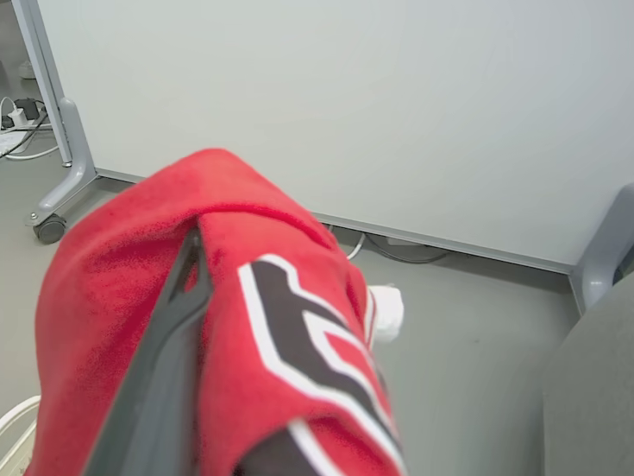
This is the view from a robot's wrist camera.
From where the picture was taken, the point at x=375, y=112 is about 64.0 cm away.
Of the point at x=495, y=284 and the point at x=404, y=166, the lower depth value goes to the point at x=404, y=166.
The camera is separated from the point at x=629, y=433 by 34.8 cm.
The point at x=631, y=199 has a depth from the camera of 63.9 cm.
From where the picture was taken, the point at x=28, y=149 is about 102.6 cm away.
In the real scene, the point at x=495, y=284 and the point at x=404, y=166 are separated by 27.8 cm, point to point.
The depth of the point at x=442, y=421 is 60.7 cm.
